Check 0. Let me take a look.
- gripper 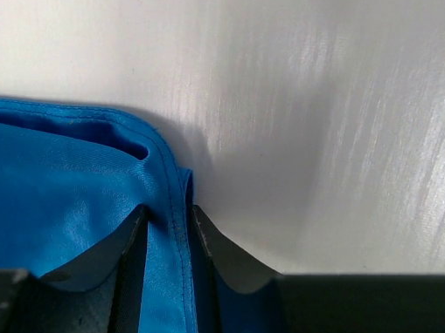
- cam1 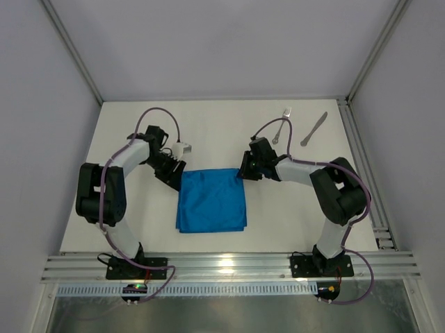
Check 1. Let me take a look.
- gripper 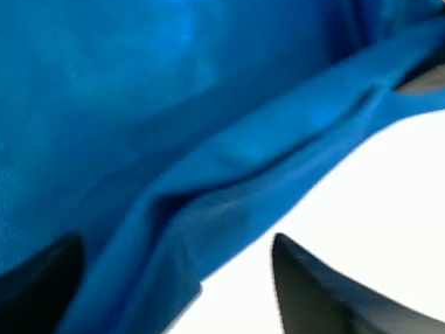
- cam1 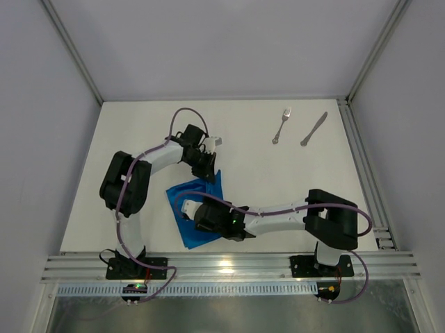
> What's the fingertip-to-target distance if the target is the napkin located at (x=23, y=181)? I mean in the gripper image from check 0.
8.8 cm
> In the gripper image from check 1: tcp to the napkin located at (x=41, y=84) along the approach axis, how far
3.2 cm
